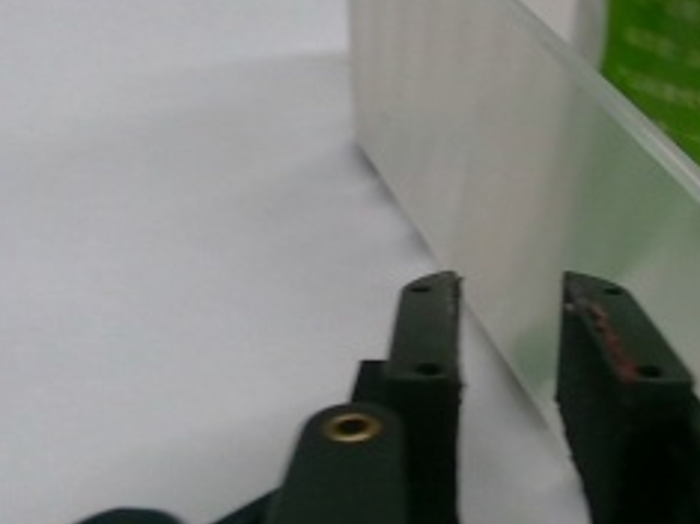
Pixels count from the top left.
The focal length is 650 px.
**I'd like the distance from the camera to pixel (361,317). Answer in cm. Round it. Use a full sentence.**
From the viewpoint of this photo, pixel (361,317) is 18 centimetres away.

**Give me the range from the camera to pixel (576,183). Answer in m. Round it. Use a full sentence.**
Pixel (576,183) has a depth from the camera of 0.12 metres.

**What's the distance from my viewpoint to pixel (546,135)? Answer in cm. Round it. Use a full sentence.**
Seen from the camera, pixel (546,135) lies at a depth of 12 centimetres.

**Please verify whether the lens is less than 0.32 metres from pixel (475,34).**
Yes.

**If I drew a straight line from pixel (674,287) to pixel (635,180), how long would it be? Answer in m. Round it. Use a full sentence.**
Pixel (674,287) and pixel (635,180) sit about 0.02 metres from each other.

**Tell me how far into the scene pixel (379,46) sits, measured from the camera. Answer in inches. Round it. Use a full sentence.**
The distance from the camera to pixel (379,46) is 7 inches.

